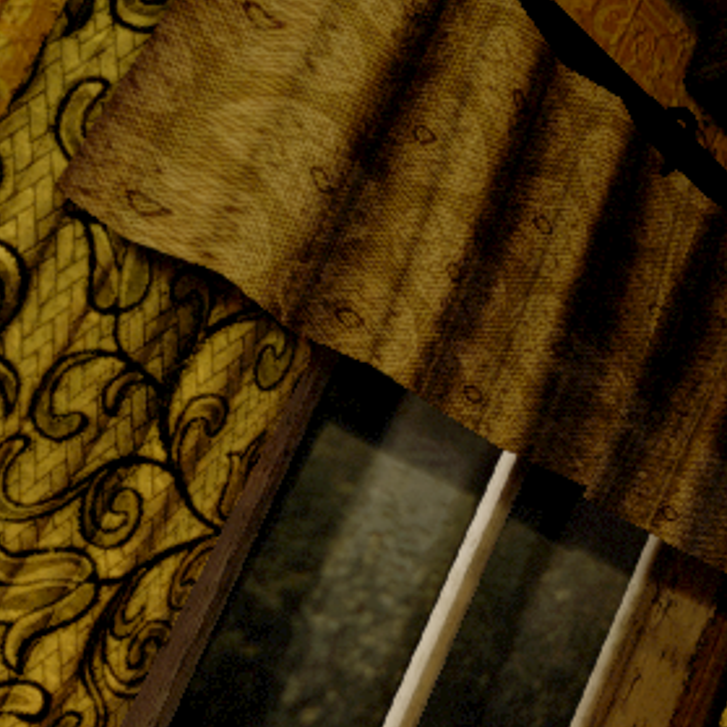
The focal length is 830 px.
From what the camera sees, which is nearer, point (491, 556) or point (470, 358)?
point (470, 358)

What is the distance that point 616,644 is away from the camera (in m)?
1.55

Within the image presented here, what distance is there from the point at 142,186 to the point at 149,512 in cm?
34

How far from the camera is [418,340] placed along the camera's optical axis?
1.00 meters

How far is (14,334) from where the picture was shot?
0.82 metres

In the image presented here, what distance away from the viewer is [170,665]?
1.09 m

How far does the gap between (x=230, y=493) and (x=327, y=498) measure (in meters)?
0.31

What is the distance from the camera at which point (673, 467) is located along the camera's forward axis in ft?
4.09

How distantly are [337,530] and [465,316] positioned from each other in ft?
1.41

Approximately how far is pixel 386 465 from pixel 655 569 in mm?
621

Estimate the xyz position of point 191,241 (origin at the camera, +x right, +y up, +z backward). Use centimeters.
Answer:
(-18, 12, -86)

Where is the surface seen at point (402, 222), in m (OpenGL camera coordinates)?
(0.04, 0.16, -0.99)

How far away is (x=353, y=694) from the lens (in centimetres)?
131

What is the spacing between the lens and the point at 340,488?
1282mm

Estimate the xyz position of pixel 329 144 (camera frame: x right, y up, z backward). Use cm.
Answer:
(-4, 23, -94)

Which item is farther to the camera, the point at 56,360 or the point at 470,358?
the point at 470,358

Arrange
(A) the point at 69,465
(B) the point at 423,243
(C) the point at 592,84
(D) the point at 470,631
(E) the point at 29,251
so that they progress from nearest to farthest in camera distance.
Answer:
1. (E) the point at 29,251
2. (A) the point at 69,465
3. (B) the point at 423,243
4. (C) the point at 592,84
5. (D) the point at 470,631

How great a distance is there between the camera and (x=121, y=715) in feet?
3.07

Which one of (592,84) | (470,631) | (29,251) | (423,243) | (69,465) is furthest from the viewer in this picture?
(470,631)

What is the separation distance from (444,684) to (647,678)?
42 cm

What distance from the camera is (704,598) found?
1572 mm

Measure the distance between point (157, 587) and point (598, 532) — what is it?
0.91 metres

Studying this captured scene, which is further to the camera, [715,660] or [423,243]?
[715,660]
